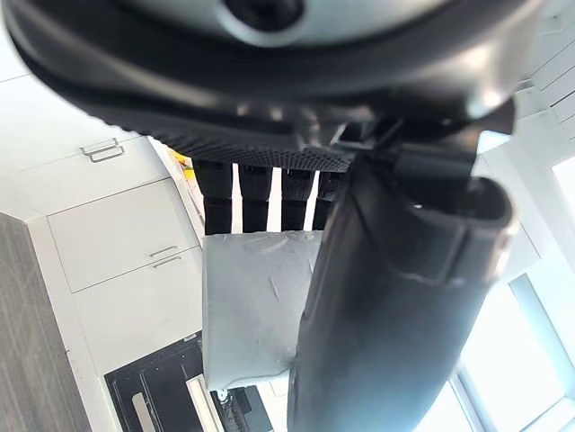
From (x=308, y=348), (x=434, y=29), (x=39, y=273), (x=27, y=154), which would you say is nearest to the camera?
(x=434, y=29)

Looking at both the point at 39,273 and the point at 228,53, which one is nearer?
the point at 228,53

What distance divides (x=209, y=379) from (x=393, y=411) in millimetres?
60

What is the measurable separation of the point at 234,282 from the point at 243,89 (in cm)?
7.3

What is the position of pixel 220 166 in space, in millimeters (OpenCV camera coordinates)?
(-34, -25, 115)

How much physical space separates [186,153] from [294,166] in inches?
1.48

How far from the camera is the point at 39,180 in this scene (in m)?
1.092

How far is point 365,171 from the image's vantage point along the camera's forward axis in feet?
0.183

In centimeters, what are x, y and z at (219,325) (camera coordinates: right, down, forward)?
(-2.9, 3.5, 9.7)

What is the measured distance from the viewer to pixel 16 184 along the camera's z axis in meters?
1.058

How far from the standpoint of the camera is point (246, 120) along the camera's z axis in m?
0.054

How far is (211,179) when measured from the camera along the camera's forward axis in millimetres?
120

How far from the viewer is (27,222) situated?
129.6cm

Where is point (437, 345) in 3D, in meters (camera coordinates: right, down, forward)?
(0.030, 0.026, 0.058)

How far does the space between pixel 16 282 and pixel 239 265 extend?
1.531 metres

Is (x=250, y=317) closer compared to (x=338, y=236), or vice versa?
(x=338, y=236)

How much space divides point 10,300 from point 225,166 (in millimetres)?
1464

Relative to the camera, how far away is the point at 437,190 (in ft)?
0.179

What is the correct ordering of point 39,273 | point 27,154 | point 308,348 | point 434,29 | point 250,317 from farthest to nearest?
point 39,273, point 27,154, point 250,317, point 308,348, point 434,29

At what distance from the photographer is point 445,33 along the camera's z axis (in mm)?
42

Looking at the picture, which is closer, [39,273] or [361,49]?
[361,49]

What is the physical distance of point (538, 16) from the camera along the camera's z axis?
0.151 ft

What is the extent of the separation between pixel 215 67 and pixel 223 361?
0.290ft
